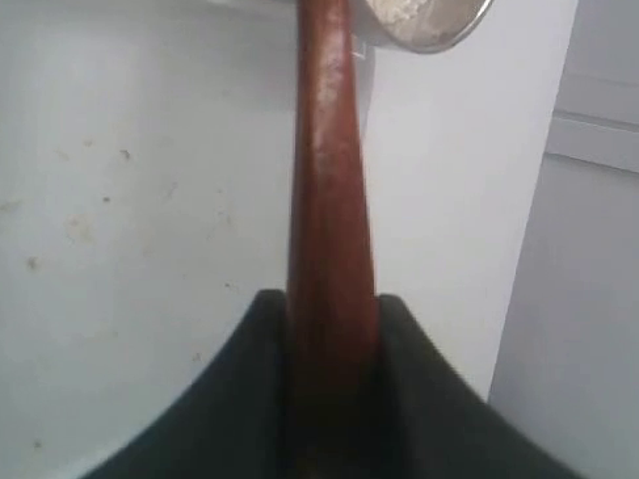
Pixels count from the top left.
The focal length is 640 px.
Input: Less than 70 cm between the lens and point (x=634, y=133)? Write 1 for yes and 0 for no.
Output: 0
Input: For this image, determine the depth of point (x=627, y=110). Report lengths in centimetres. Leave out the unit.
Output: 100
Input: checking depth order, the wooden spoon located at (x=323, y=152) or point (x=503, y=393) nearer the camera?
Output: wooden spoon located at (x=323, y=152)
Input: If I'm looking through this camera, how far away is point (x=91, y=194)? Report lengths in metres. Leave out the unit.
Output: 0.22
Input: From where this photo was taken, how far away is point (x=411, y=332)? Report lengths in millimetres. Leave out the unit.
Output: 103
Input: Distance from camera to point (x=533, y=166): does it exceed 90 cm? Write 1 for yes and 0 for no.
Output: 0
